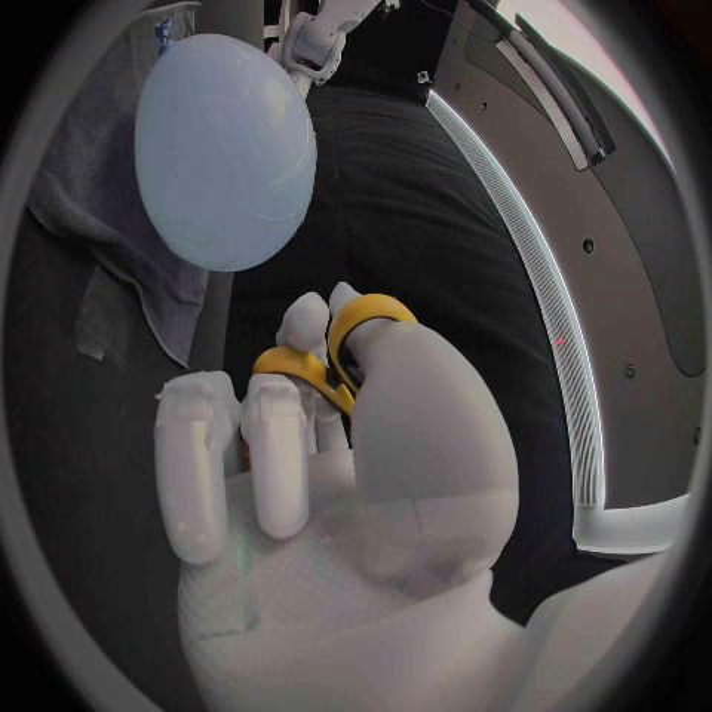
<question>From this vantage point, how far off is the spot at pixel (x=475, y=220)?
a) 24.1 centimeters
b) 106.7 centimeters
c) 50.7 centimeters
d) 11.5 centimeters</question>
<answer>b) 106.7 centimeters</answer>
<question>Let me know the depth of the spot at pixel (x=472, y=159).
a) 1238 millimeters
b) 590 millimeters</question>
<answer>a) 1238 millimeters</answer>
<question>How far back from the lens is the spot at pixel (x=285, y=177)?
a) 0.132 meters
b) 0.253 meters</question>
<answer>a) 0.132 meters</answer>
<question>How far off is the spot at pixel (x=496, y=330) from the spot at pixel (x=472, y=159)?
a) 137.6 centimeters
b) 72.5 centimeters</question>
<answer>a) 137.6 centimeters</answer>
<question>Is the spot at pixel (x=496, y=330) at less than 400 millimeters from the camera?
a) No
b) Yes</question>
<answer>a) No</answer>
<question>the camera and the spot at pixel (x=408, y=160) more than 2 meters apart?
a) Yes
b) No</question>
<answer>b) No</answer>
